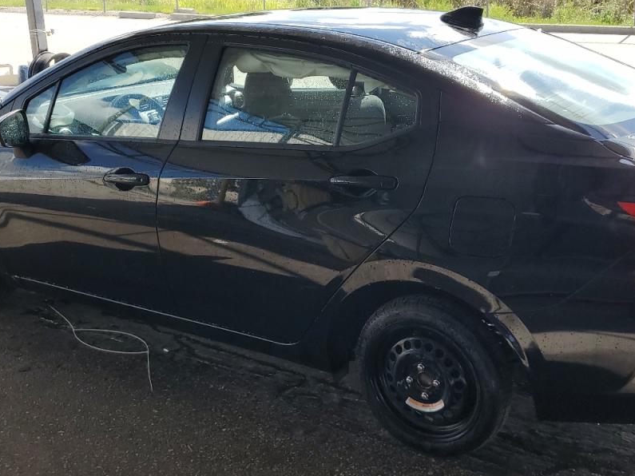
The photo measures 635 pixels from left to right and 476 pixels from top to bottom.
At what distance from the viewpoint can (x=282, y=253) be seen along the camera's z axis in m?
3.29

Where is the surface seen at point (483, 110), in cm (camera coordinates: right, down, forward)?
(60, -46, 289)

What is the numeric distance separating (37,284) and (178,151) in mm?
1333

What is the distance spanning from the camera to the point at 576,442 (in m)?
3.34

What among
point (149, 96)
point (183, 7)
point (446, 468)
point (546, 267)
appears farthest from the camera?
point (183, 7)

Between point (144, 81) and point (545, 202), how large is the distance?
205 cm

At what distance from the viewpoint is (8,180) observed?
4245 mm

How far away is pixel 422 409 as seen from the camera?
319cm

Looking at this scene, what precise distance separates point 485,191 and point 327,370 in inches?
44.0

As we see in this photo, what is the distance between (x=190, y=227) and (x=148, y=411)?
87 centimetres

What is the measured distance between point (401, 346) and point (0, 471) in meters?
1.68

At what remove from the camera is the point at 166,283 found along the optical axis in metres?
3.75

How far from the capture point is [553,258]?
270 cm

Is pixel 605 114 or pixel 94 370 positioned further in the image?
pixel 94 370

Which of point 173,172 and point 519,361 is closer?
point 519,361

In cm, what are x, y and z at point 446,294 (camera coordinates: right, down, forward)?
(47, 21, 298)

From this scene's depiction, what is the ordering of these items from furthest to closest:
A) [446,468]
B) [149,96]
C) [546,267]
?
[149,96], [446,468], [546,267]

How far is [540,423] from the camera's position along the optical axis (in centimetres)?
349

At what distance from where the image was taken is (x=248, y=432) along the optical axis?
3.51m

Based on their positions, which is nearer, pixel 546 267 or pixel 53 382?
pixel 546 267

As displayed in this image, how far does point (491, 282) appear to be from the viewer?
281 centimetres

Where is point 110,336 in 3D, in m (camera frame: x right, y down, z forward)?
(-1.12, 0.53, 4.48)

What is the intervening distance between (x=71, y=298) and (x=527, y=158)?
8.36 feet
